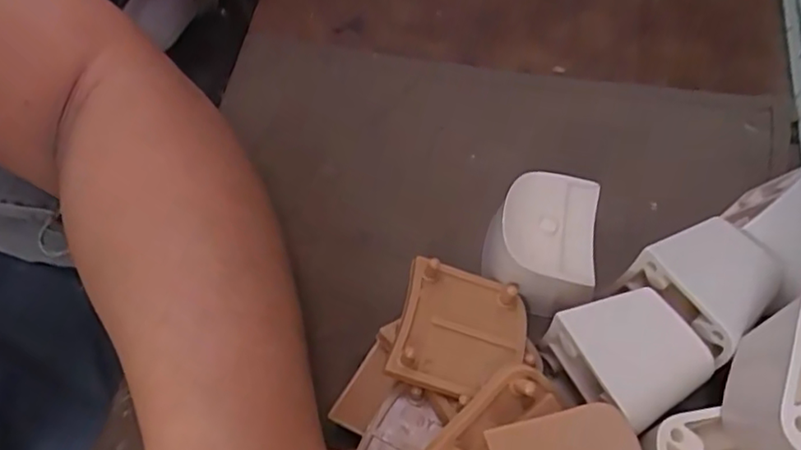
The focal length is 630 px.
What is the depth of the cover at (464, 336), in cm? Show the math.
Endpoints: (401, 314), (525, 353)
True size ≈ 5.0 cm
Apparent size = √((525 − 401)² + (353 − 314)²) = 130 px
Distance = focal length × true size / apparent size = 630 × 5.0 / 130 = 24.2 cm
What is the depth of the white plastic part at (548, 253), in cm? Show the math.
Endpoints: (543, 171), (543, 317)
True size ≈ 6.2 cm
Apparent size = 317 − 171 = 146 px
Distance = focal length × true size / apparent size = 630 × 6.2 / 146 = 26.8 cm
